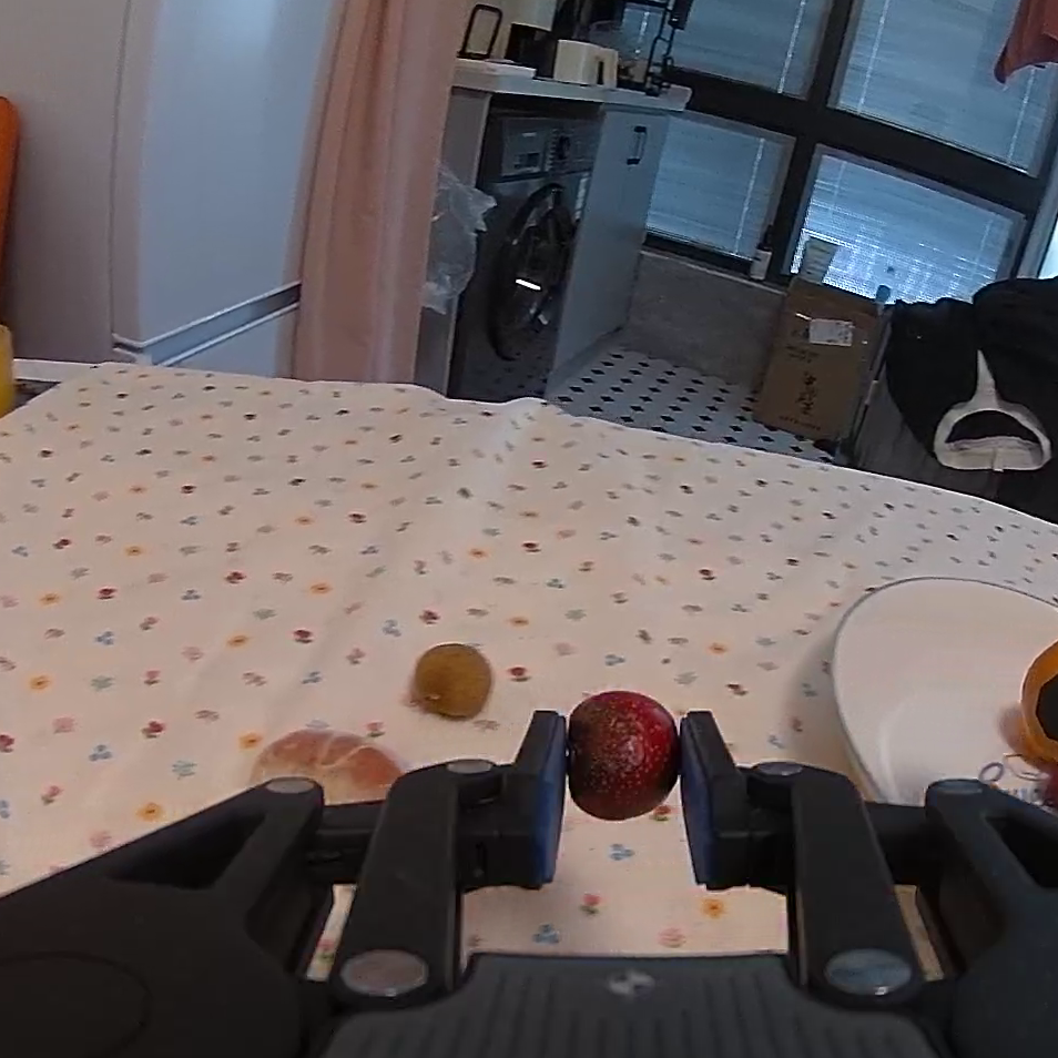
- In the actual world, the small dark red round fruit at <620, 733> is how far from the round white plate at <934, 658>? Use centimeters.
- About 24.8 cm apart.
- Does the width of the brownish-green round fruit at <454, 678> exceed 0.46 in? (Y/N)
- Y
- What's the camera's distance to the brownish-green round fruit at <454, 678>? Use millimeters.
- Around 278 mm.
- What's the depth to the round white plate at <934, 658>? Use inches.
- Somewhere near 13.7 in.
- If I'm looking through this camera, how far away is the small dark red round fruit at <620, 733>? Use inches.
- 5.6 in from the camera.
